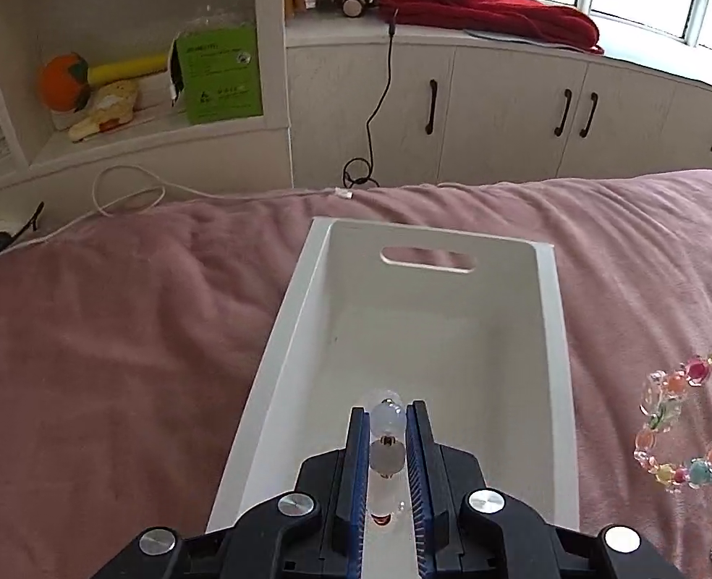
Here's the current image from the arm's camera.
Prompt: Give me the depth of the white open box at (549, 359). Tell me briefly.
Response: It's 248 mm away.

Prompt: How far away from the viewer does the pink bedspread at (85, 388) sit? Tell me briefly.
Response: I'd estimate 336 mm.

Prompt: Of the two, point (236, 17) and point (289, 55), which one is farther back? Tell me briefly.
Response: Point (289, 55) sits farther back.

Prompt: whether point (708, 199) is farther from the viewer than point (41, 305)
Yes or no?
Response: Yes.

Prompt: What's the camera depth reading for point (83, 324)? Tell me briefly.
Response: It's 377 mm away.

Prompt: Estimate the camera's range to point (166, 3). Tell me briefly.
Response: Close to 486 mm.

